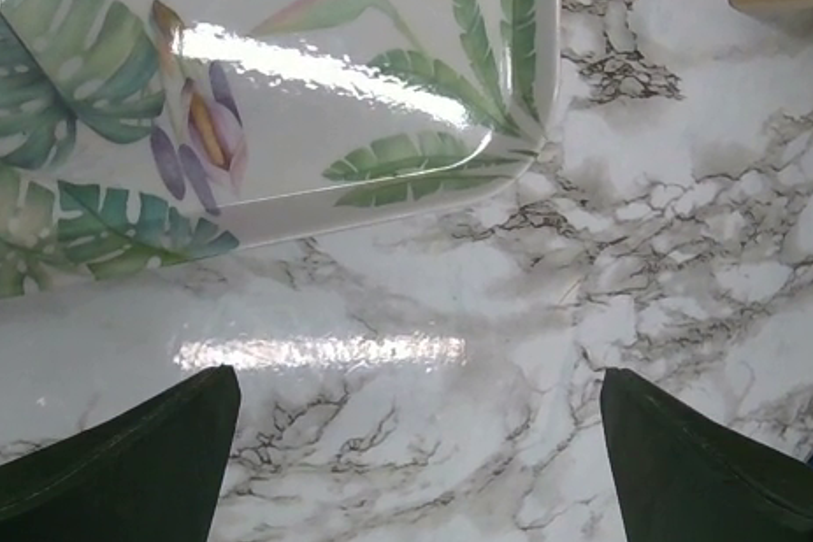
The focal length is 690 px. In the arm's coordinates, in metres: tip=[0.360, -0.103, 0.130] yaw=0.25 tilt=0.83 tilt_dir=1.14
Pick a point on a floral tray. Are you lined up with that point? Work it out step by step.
Floral tray: at (148, 69)
Where the gripper would land if lowered vertically: (246, 282)
Offset right in the image ~ -0.026 m
Offset up in the image ~ 0.071 m
Image right, in the arm's axes = (cos(yaw), sin(yaw)) = (cos(0.25), sin(0.25)) = (0.969, 0.247)
Image up, in the arm's axes = (-sin(yaw), cos(yaw)) = (-0.247, 0.969)
Move = offset right * image right + offset up * image up = -0.026 * (0.969, 0.247) + 0.071 * (-0.247, 0.969) = (-0.043, 0.062) m
Goal = tip + move = (0.360, -0.103) + (-0.043, 0.062) = (0.317, -0.041) m
Length of the move = sqrt((-0.043)**2 + 0.062**2) = 0.075 m
Lined up (within 0.02 m)? 0.075 >= 0.02, so no
